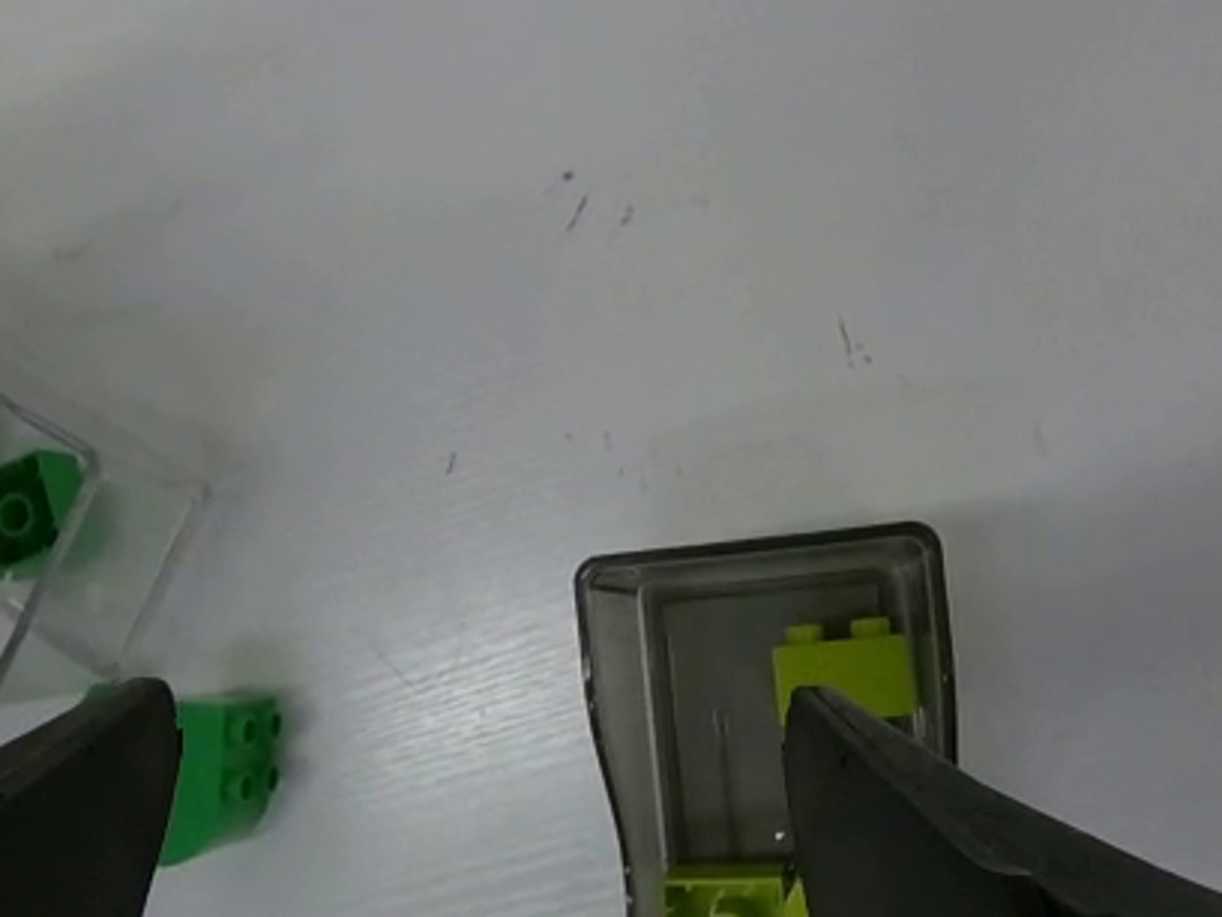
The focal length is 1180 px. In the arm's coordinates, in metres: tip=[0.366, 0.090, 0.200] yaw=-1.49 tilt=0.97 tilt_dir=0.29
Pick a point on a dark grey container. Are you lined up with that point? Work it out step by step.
Dark grey container: at (606, 753)
Where the gripper would land if lowered vertically: (699, 672)
Offset right in the image ≈ -0.011 m
Offset up in the image ≈ -0.017 m
Image right, in the arm's axes = (cos(yaw), sin(yaw)) = (cos(-1.49), sin(-1.49)) = (0.081, -0.997)
Image up, in the arm's axes = (-sin(yaw), cos(yaw)) = (0.997, 0.081)
Move = offset right × image right + offset up × image up = -0.011 × (0.081, -0.997) + (-0.017) × (0.997, 0.081) = (-0.018, 0.010) m
Target = tip + move = (0.366, 0.090) + (-0.018, 0.010) = (0.348, 0.100) m
Distance to move = √((-0.018)² + 0.010²) = 0.021 m
Lined up (within 0.02 m)? 0.021 ≥ 0.02, so no
